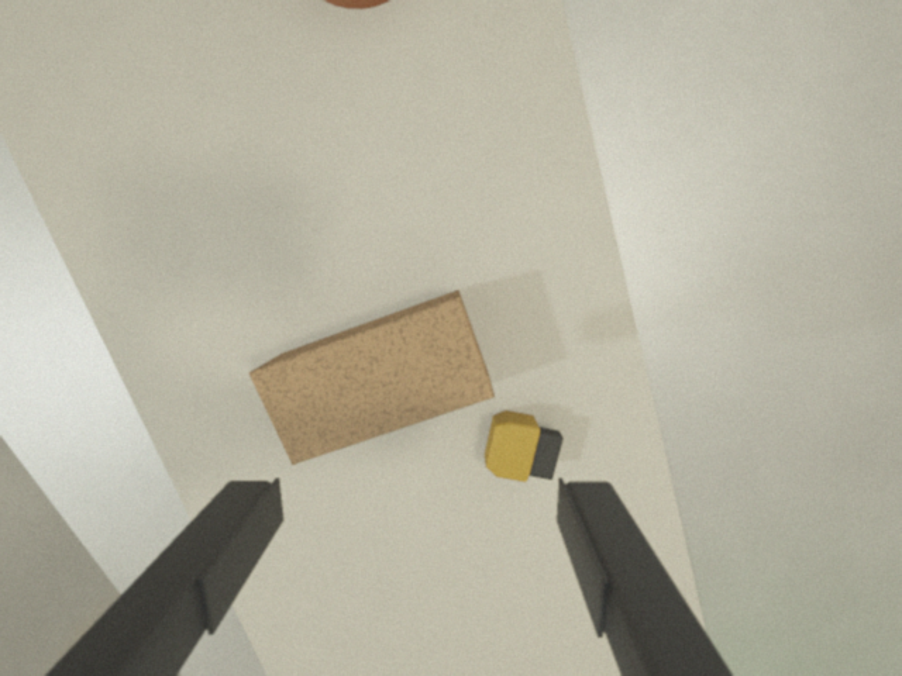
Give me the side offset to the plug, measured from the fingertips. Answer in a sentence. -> The horizontal offset in the image from the tool tip to the plug is 4.1 centimeters to the right.
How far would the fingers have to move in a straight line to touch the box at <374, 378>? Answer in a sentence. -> The box lies roughly 7.6 centimeters from the fingertips.
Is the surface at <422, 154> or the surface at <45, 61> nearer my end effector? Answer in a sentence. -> Given the surface at <422, 154> and the surface at <45, 61>, the closer one to the gripper is the surface at <422, 154>.
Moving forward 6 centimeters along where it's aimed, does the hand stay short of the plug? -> yes
